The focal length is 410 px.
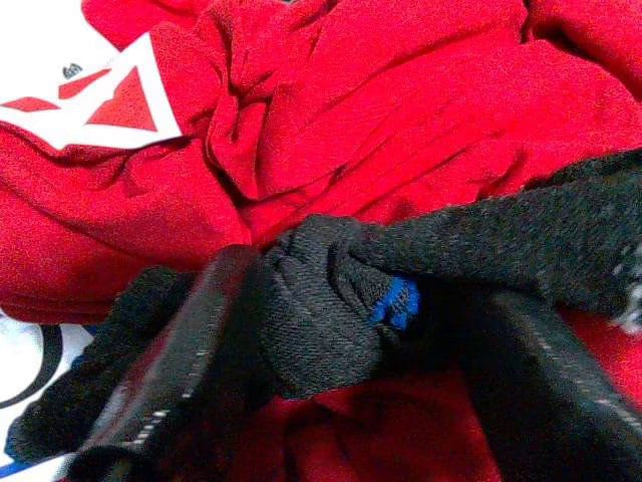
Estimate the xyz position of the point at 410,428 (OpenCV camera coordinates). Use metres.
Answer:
(0.022, 0.046, 0.097)

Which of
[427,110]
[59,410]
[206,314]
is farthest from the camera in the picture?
[427,110]

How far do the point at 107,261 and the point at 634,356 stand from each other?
0.431 feet

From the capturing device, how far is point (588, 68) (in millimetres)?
123

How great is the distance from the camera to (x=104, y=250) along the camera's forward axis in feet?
0.402

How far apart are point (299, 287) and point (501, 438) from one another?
50 mm

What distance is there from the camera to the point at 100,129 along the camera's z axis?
0.399 ft

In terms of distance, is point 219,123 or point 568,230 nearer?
point 568,230

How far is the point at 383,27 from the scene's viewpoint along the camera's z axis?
116 millimetres

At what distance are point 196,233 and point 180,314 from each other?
54 millimetres

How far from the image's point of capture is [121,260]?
12.4 cm

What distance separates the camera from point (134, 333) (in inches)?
3.99

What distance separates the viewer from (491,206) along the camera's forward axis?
8.4 centimetres

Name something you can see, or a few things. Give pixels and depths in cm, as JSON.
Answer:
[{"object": "black knitted cloth", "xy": [331, 292], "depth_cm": 9.7}]

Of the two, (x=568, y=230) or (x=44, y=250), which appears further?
(x=44, y=250)

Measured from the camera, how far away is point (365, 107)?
0.117m

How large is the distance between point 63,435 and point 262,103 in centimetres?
9.8

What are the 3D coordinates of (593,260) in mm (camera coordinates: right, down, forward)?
(50, 5, 73)
